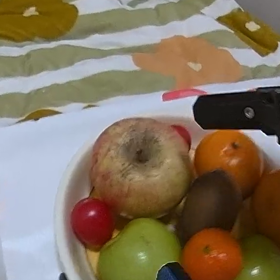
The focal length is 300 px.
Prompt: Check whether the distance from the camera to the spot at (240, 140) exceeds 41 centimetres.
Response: No

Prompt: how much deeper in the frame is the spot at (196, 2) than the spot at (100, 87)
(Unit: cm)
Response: 37.7 centimetres

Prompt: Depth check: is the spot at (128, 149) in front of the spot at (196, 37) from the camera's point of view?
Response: Yes

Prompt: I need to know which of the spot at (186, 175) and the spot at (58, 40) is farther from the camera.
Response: The spot at (58, 40)

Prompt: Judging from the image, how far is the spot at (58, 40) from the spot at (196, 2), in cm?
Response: 54.8 centimetres

